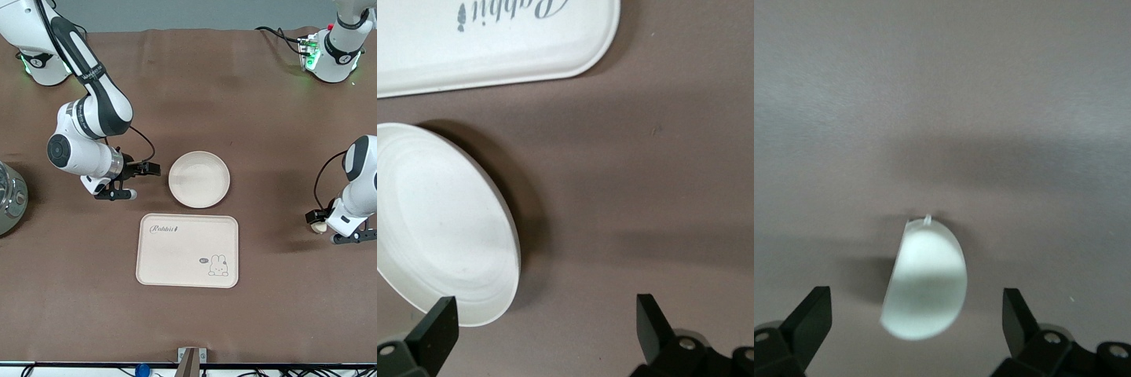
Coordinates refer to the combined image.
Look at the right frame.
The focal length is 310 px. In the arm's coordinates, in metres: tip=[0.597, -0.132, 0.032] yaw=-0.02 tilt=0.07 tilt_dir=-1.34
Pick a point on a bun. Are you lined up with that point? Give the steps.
Bun: pixel (923, 284)
Spot straight below the gripper: (916, 304)
Gap right in the image ≈ 0.005 m
Gap up in the image ≈ 0.011 m
Image right, in the arm's axes = (cos(yaw), sin(yaw)) = (cos(-0.02), sin(-0.02)) = (1.000, -0.020)
Image up, in the arm's axes = (-sin(yaw), cos(yaw)) = (0.020, 1.000)
Move = gap right × image right + gap up × image up = 0.005 × (1.000, -0.020) + 0.011 × (0.020, 1.000) = (0.005, 0.011) m
Goal = tip + move = (0.597, -0.132) + (0.005, 0.011) = (0.602, -0.121) m
Length of the move = √(0.005² + 0.011²) = 0.012 m
Lined up (within 0.02 m)? 0.012 < 0.02, so yes
